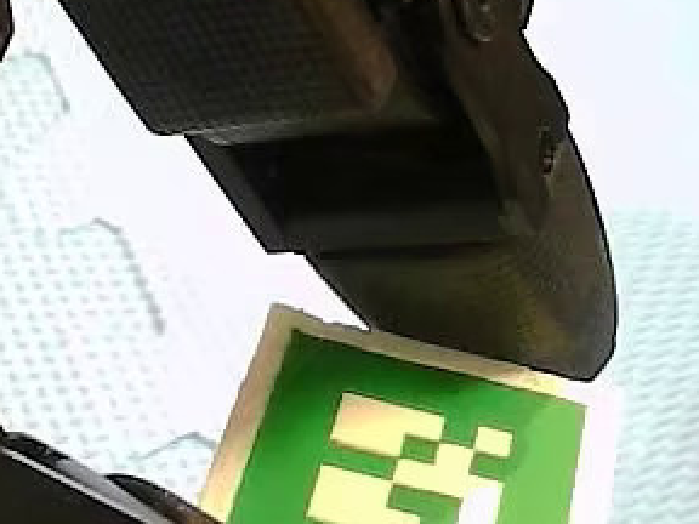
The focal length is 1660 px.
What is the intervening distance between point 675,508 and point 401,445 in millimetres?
185

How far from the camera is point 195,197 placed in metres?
0.34

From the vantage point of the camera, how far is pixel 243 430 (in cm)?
13.6

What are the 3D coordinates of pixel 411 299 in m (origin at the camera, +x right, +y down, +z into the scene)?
(0.005, 0.003, 0.146)

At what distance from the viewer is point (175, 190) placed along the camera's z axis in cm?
34.0

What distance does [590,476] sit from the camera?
0.450ft

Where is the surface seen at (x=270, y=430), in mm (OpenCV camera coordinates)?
(-7, 14, 136)

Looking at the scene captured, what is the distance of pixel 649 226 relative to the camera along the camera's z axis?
0.39 m

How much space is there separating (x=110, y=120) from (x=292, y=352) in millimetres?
217

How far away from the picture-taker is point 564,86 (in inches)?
16.96

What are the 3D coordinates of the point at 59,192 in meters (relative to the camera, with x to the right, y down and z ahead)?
(-0.058, -0.014, 0.327)

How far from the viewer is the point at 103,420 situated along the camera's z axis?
280 mm

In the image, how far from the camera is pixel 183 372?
0.30m

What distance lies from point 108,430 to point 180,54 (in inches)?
6.61

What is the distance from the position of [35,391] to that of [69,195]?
0.192 feet

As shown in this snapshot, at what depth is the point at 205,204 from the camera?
339 mm
